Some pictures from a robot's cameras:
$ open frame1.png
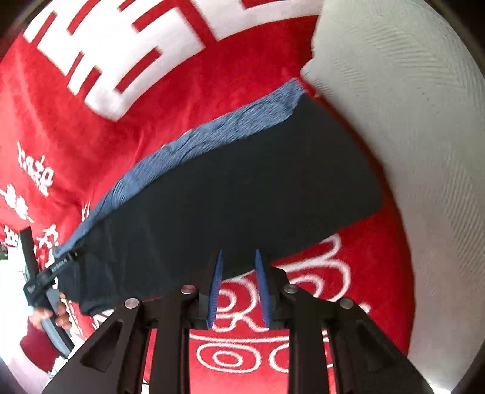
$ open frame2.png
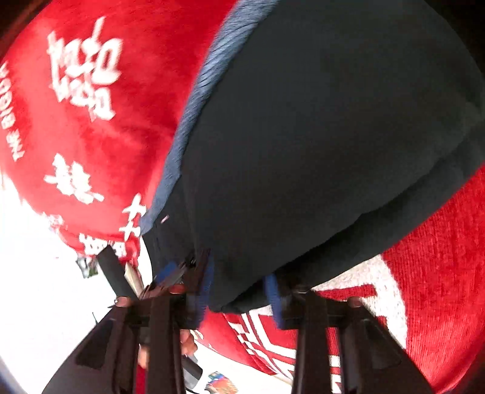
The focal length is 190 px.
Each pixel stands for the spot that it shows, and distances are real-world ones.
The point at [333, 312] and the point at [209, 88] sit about 176mm from each other.
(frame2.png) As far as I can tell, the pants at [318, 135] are 81mm from the camera.
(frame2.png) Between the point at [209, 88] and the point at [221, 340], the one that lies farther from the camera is the point at [221, 340].
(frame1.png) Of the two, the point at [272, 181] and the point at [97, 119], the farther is the point at [97, 119].
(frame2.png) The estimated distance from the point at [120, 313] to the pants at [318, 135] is 121mm.
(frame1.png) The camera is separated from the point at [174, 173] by 178mm.
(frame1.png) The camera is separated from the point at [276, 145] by 140mm.
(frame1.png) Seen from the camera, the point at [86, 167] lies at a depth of 316mm.
